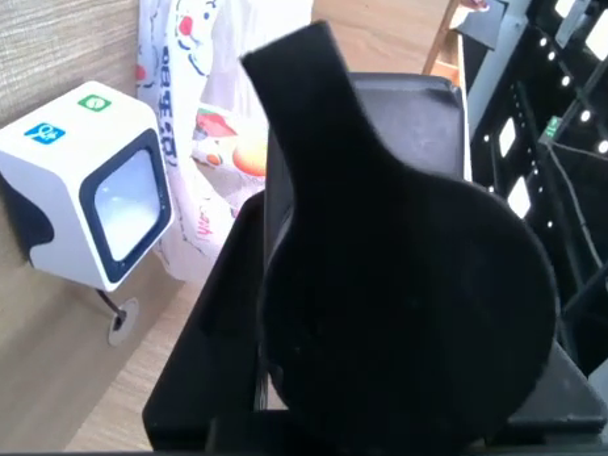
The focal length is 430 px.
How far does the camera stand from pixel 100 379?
1.610 feet

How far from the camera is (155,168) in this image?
31.9cm

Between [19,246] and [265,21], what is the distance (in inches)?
12.48

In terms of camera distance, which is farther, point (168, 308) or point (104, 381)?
point (168, 308)

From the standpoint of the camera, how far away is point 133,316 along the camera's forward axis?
51.8cm

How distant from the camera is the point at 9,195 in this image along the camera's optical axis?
25.9 centimetres

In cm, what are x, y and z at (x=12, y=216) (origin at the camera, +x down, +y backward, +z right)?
(-0.8, -28.3, -19.4)

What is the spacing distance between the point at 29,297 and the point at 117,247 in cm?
9.5

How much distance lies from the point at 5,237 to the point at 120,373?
30.1cm

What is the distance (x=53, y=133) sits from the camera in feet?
0.833

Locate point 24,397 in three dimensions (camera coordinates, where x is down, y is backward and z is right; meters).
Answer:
(0.146, -0.366, -0.241)

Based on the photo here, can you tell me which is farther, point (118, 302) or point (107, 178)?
point (118, 302)

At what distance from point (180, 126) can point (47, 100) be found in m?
0.096

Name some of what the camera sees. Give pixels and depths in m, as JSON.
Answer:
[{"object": "packet", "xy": [226, 147], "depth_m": 0.443}, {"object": "scanner", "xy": [88, 200], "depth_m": 0.255}]

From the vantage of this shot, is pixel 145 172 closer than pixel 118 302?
Yes

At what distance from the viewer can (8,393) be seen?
13.52 inches

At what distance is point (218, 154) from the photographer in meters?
0.445

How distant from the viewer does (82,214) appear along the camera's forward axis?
0.834ft
